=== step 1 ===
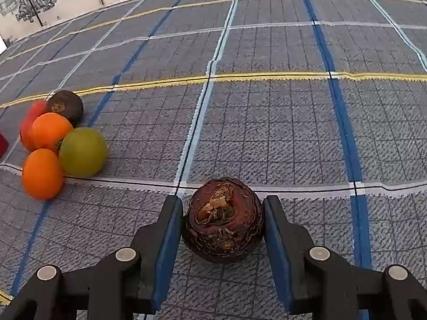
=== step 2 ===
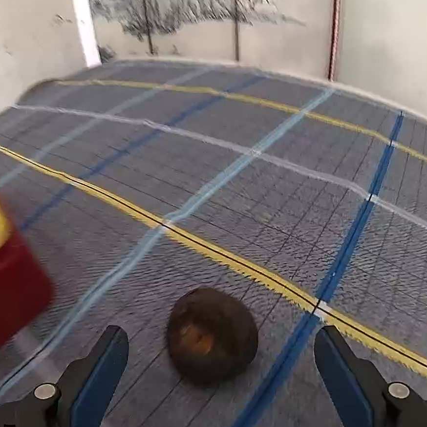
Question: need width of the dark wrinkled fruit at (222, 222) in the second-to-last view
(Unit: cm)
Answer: 3.5

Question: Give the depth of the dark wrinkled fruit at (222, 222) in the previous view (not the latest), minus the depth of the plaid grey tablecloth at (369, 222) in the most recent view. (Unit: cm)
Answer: -7.9

